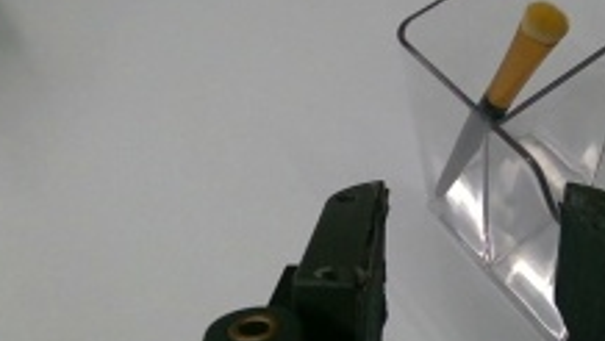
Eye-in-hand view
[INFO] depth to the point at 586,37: 0.182 m
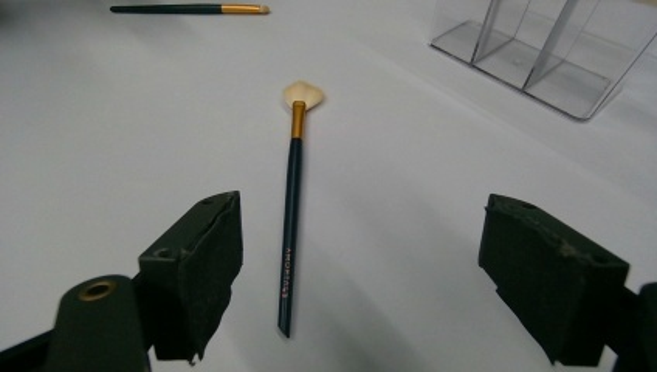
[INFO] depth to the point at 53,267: 0.161 m
